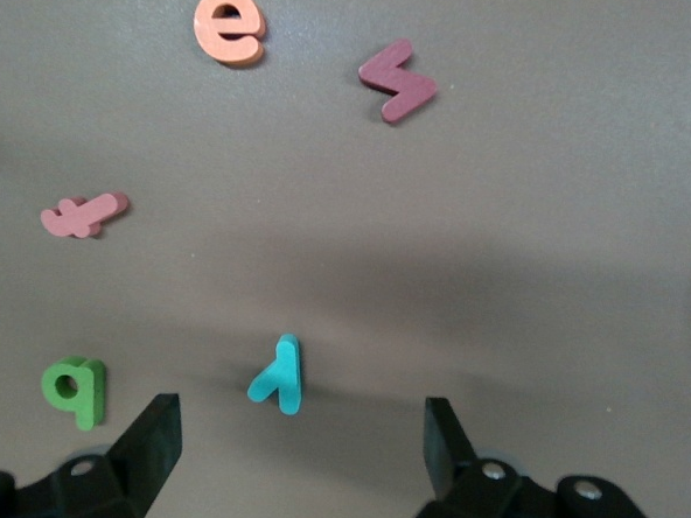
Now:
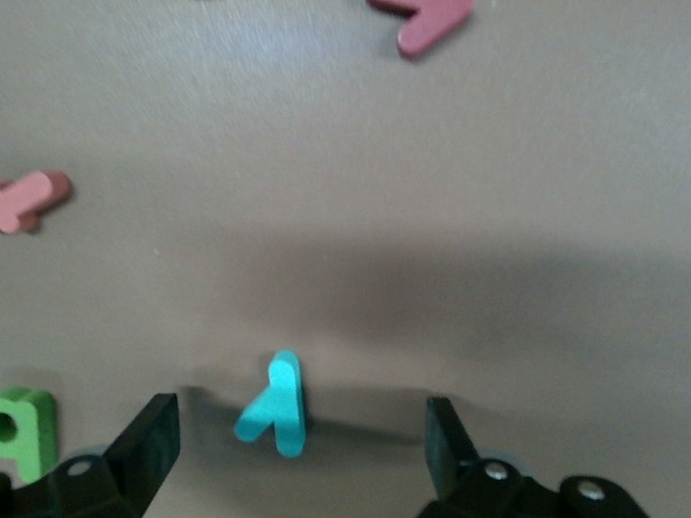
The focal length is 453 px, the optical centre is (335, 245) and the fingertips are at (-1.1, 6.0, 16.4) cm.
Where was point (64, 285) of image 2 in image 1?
[119, 278]
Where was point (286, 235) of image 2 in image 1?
[293, 246]
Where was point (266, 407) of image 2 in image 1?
[272, 376]
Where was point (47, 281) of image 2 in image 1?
[106, 275]
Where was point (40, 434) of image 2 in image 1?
[95, 393]
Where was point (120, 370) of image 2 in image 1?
[160, 345]
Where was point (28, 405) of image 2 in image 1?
[87, 370]
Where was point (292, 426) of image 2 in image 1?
[292, 391]
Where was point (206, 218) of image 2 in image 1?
[232, 232]
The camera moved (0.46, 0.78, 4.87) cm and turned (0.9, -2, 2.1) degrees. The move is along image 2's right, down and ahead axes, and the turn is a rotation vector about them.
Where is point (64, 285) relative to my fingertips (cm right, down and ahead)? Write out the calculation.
In image 1: (119, 278)
Lens distortion: small
Without the rotation = (119, 278) rotated by (-0.9, 2, -2.1) degrees = (139, 292)
Disparity in x = 139 - 64 = 75 px
Pixels from centre = 139 - 335 = -196 px
Depth = (focal length · move right - pixels from centre · move ahead) / disparity = (453 · 0.46 - (-196) · 4.87) / 75 = (208.38 - (-954.52)) / 75 = 1162.9 / 75 = 15.5 cm
Right of the camera = (x - centre x) · depth / focal length = (64 - 335) · 15.5 / 453 = -9.3 cm
Down from the camera = (y - centre y) · depth / focal length = (285 - 245) · 15.5 / 453 = 1.4 cm
Offset = (right, down, depth) - fingertips = (-9.3, 1.4, 15.5) - (-1.1, 6.0, 16.4) = (-8.2, -4.6, -0.9) cm
Between the fingers? no
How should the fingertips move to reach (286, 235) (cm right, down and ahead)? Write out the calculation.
In image 1: (293, 246)
Lens distortion: small
Without the rotation = (293, 246) rotated by (-0.9, 2, -2.1) degrees = (309, 254)
Disparity in x = 309 - 286 = 23 px
Pixels from centre = 309 - 335 = -26 px
Depth = (focal length · move right - pixels from centre · move ahead) / disparity = (453 · 0.46 - (-26) · 4.87) / 23 = (208.38 - (-126.62)) / 23 = 335 / 23 = 14.6 cm
Right of the camera = (x - centre x) · depth / focal length = (286 - 335) · 14.6 / 453 = -1.6 cm
Down from the camera = (y - centre y) · depth / focal length = (235 - 245) · 14.6 / 453 = -0.3 cm
Offset = (right, down, depth) - fingertips = (-1.6, -0.3, 14.6) - (-1.1, 6.0, 16.4) = (-0.5, -6.3, -1.8) cm
Between the fingers? no
